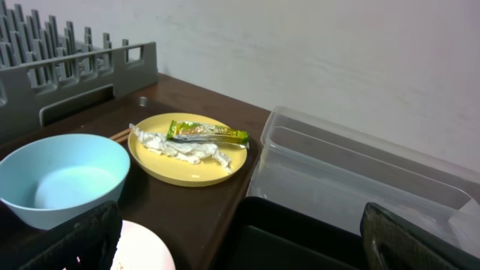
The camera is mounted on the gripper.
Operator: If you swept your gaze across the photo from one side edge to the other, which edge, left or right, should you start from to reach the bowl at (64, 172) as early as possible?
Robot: Left
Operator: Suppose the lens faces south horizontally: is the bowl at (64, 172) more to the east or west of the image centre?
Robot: East
